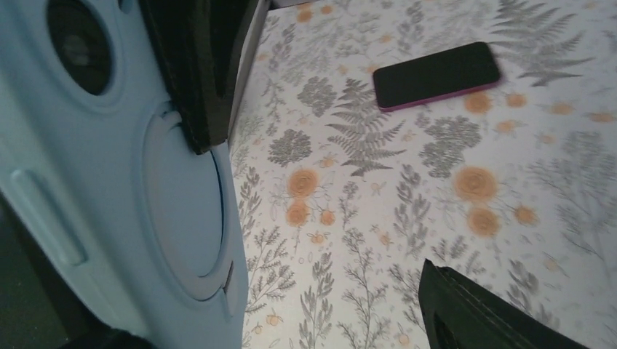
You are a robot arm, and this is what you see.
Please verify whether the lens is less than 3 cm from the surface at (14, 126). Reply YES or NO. NO
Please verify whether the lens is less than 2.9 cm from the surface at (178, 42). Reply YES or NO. NO
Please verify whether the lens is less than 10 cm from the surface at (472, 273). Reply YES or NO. NO
